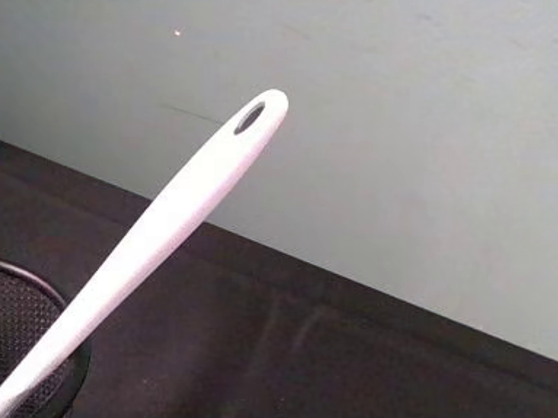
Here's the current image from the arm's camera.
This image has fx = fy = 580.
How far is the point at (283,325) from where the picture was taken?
0.342 m
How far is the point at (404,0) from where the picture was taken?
0.609 m
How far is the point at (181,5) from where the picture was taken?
0.683 m
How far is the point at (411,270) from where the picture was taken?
0.731 m
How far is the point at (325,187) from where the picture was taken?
0.719 m
